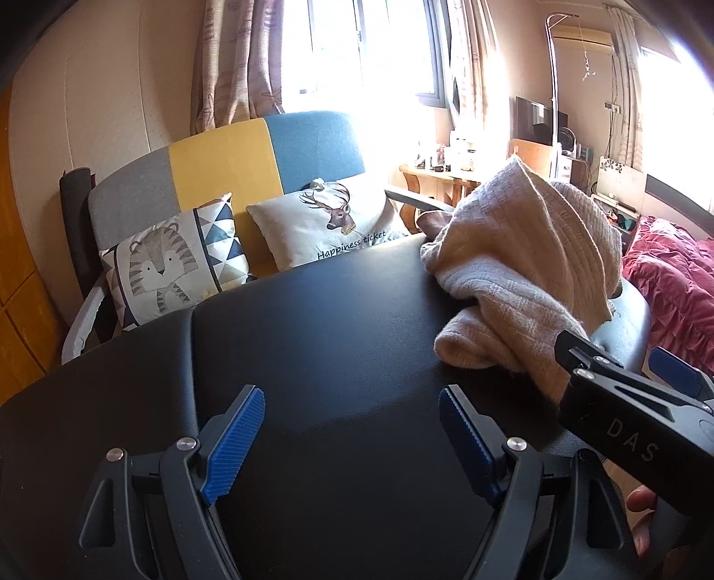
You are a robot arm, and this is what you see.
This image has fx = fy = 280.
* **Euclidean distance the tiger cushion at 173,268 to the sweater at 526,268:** 35.5 inches
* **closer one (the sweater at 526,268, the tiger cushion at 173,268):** the sweater
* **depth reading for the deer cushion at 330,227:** 34.5 inches
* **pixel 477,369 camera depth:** 11.8 inches
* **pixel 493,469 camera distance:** 2.4 inches
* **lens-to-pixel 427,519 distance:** 7.1 inches
